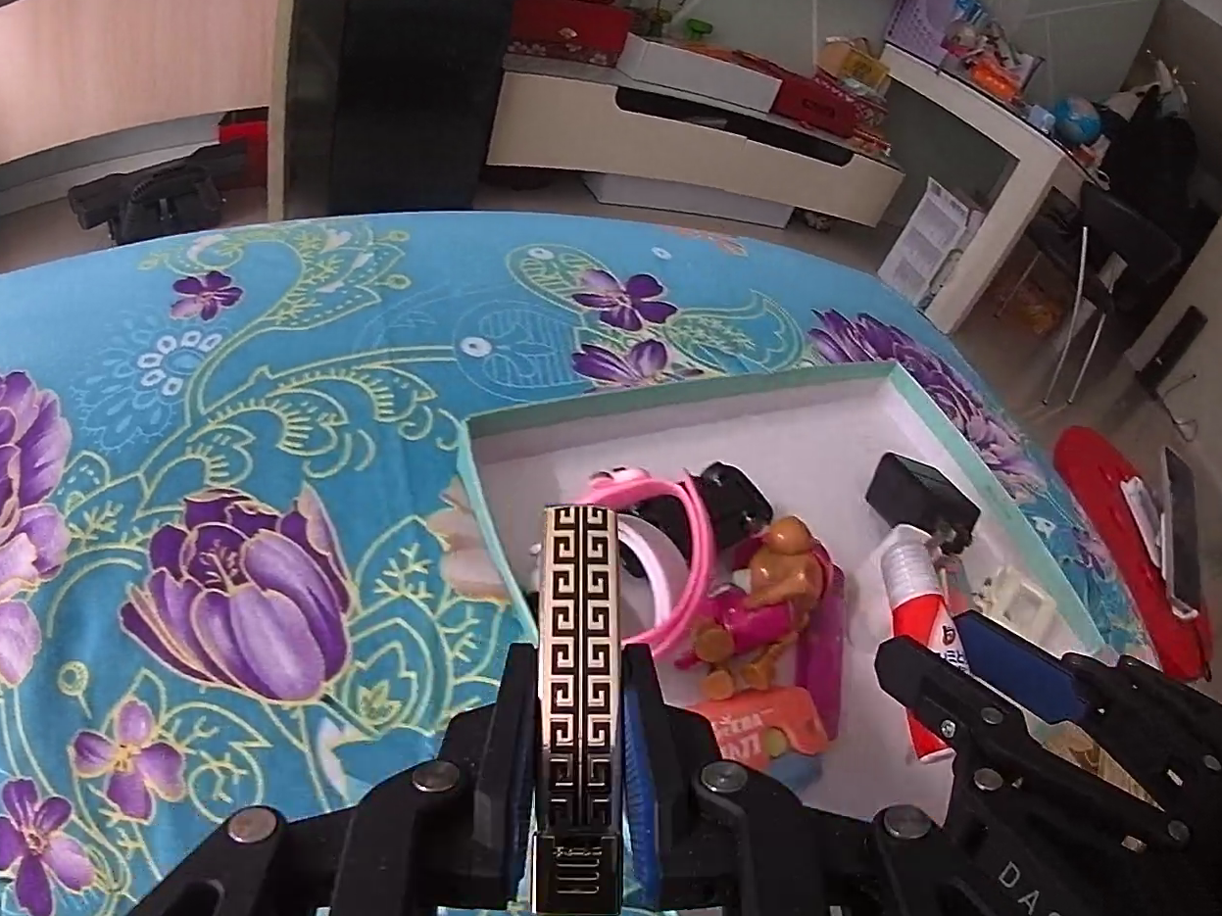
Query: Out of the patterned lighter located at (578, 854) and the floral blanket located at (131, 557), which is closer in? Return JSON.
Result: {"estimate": "patterned lighter"}
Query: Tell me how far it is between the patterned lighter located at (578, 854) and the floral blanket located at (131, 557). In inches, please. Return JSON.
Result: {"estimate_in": 8.0}
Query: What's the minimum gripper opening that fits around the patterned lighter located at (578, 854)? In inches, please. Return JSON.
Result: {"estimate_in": 0.5}
